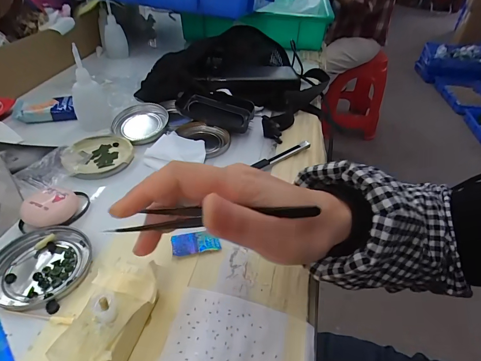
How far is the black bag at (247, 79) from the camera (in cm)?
52.9
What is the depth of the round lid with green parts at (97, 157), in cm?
38.5
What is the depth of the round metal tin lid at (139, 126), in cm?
43.4
